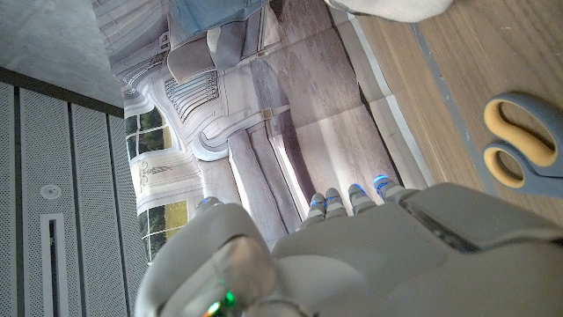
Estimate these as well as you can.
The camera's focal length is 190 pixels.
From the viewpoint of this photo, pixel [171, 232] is 610 millimeters away.
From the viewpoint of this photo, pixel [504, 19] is 152 millimeters away.
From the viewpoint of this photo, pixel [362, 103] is 437 millimeters away.
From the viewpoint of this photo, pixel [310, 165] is 436 millimeters away.
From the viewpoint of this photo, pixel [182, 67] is 626 millimeters away.
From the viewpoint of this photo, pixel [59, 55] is 975 millimeters away.
